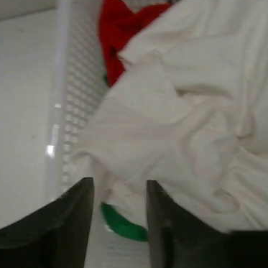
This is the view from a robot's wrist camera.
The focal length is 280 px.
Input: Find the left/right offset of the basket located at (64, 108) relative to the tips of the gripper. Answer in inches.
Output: Left 2.4 in.
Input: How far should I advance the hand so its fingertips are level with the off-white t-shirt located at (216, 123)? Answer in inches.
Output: 4.5 in.
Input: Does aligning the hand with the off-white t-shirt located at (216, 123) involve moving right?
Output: Yep.
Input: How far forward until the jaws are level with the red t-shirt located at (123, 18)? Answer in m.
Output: 0.249 m.
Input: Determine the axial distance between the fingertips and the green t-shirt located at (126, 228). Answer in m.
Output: 0.057 m.
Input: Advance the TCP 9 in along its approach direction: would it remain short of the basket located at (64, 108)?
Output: Nope.
